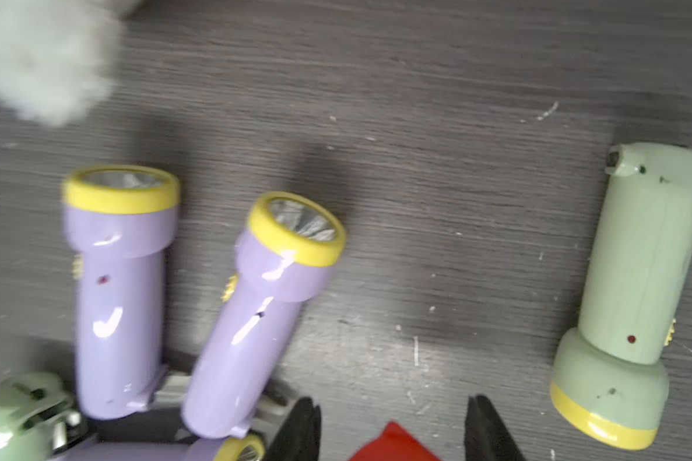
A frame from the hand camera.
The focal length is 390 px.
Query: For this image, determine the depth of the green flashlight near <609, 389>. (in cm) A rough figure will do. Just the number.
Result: 16
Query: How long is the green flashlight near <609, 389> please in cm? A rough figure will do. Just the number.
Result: 12
